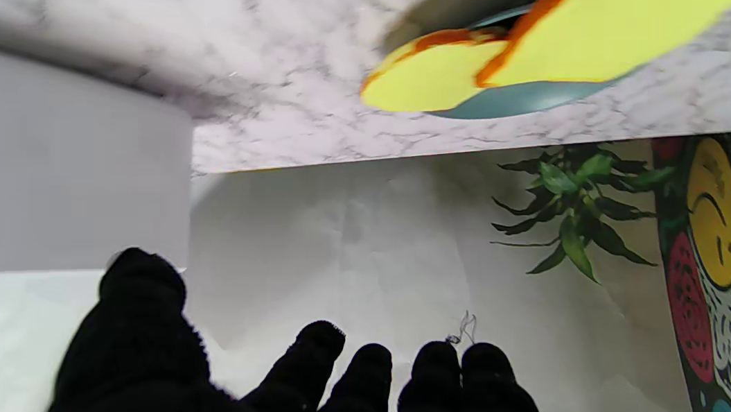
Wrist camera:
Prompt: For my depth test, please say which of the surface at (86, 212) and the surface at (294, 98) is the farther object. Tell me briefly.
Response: Looks like the surface at (294, 98).

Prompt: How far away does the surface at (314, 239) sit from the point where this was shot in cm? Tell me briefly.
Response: It's 77.1 cm away.

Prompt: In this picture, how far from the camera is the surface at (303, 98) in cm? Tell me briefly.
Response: That's 37.9 cm.

